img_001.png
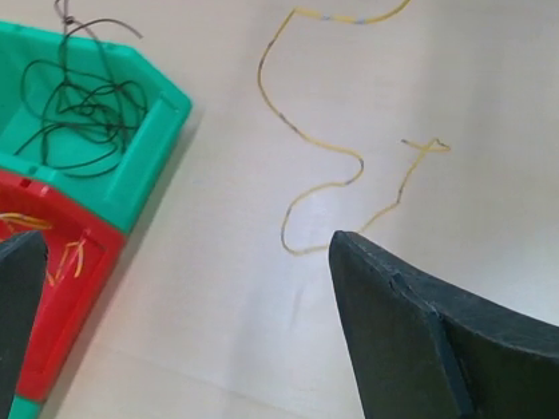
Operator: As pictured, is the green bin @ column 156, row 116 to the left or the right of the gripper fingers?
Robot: Left.
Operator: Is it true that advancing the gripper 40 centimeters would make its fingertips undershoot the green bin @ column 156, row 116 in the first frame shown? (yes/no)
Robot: No.
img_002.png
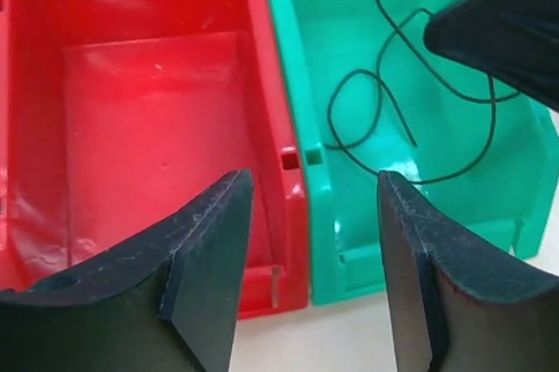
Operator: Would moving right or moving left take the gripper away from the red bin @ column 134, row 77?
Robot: Right.
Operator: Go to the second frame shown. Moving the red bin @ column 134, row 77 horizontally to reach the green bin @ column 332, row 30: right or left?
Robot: Right.
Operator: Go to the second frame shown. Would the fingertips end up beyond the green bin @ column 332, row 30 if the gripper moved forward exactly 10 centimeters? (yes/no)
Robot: No.
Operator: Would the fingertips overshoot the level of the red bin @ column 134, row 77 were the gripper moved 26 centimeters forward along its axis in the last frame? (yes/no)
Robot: Yes.
